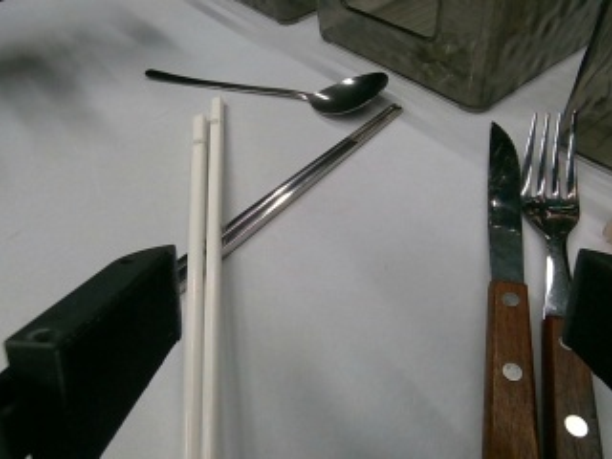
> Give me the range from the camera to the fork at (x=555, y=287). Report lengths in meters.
approx. 0.149 meters
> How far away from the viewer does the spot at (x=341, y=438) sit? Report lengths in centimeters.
approx. 13.1 centimeters
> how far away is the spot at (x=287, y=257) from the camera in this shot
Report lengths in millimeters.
approx. 181 millimeters
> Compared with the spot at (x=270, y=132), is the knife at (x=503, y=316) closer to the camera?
yes
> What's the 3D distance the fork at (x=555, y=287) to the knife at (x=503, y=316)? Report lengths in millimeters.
approx. 27 millimeters
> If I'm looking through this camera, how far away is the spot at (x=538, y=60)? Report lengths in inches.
approx. 9.1 inches
